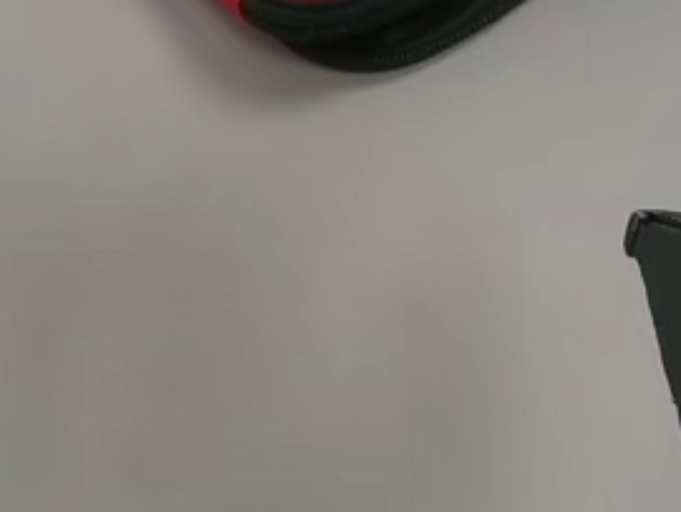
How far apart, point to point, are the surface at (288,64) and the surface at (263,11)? roughly 2.2 centimeters
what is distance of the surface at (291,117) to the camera roughly 26.3 centimeters
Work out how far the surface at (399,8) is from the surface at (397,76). roughly 2.1 centimeters
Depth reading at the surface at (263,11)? roughly 25.4 centimeters
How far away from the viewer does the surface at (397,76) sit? roughly 26.6 centimeters
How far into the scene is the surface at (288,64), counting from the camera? roughly 27.2 centimeters
